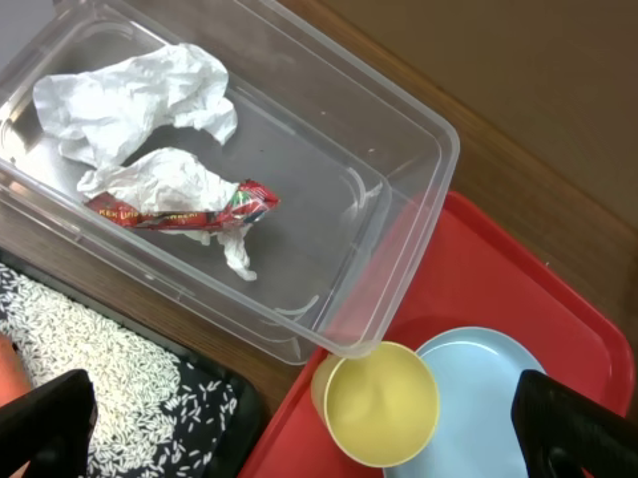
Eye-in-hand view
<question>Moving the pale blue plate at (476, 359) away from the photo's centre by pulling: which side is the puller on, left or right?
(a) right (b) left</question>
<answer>a</answer>
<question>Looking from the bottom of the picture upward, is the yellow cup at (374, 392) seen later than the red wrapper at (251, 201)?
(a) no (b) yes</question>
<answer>a</answer>
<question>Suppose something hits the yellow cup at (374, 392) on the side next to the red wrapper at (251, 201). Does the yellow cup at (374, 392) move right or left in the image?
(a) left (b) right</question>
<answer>b</answer>
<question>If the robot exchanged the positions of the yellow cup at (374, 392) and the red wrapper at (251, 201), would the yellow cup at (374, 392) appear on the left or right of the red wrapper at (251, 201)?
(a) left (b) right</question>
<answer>a</answer>
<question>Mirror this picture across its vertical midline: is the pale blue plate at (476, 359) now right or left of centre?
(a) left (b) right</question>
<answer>a</answer>
